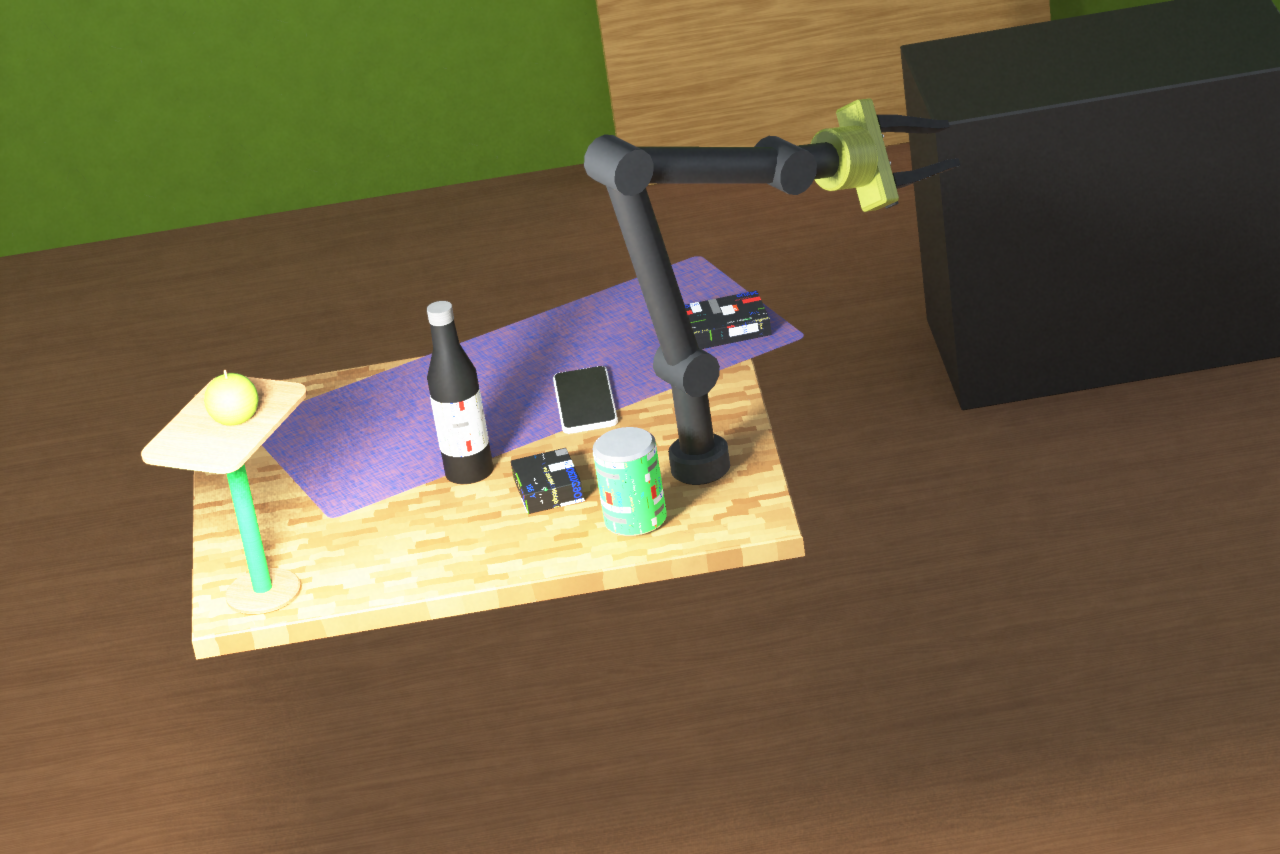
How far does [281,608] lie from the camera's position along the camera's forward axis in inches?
153.47

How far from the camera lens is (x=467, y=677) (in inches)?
210.97

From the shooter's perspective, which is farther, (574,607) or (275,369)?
(275,369)

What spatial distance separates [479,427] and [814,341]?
7.037ft

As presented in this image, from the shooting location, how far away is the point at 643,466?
12.745 feet

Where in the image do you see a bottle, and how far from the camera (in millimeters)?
[456,402], 4020 millimeters

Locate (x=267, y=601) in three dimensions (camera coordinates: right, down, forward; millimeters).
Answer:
(-433, 203, 3900)

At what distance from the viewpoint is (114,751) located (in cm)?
531.0

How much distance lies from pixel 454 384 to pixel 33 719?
1682 millimetres

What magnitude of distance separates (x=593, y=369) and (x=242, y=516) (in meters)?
0.591

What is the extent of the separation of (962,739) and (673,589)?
2.139 feet

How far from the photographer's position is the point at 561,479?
157.78 inches

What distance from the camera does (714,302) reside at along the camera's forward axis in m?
4.334

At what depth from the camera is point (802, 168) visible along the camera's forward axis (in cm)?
390.3

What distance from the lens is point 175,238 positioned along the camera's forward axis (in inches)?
268.52

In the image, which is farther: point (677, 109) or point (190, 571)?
point (677, 109)

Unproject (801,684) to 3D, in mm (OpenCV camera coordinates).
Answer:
(251, 401, 5225)

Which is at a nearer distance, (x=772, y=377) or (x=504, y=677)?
(x=504, y=677)
